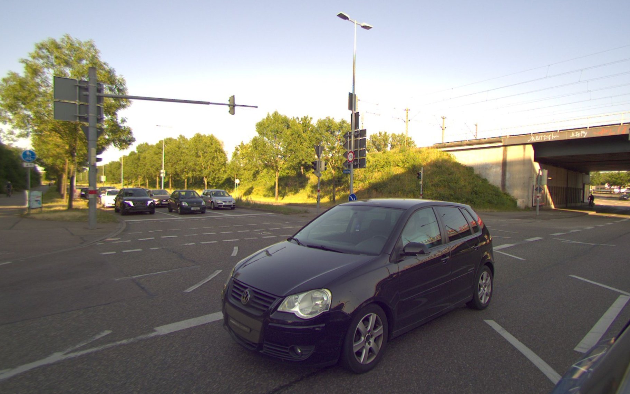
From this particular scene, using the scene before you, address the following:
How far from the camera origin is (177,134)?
68.6 meters

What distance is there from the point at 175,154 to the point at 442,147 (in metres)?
48.1

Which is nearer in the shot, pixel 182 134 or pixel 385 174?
pixel 385 174

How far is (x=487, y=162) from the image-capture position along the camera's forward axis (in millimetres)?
36246

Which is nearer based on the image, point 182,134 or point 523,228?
point 523,228

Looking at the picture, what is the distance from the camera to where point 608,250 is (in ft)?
31.4

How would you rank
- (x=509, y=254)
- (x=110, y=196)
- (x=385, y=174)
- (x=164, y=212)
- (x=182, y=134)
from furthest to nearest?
(x=182, y=134)
(x=385, y=174)
(x=110, y=196)
(x=164, y=212)
(x=509, y=254)

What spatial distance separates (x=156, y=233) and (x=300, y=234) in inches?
374

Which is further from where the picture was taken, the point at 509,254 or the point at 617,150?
the point at 617,150

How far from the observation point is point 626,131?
2716cm

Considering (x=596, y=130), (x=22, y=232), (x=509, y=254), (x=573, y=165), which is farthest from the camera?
(x=573, y=165)

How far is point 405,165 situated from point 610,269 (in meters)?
32.3

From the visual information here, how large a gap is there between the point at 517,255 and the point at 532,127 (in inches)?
1168

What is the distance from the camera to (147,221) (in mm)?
16341

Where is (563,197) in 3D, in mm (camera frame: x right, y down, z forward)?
(29346, 54, 41068)

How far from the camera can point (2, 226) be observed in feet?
42.0

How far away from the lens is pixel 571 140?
1253 inches

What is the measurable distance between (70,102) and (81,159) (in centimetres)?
3344

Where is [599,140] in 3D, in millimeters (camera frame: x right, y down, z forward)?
(24609, -4747, 30176)

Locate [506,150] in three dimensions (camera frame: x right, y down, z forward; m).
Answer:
(19.14, -4.46, 34.72)

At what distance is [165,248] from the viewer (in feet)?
29.8

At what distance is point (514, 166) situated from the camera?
112ft

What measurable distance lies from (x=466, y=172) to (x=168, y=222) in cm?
3062
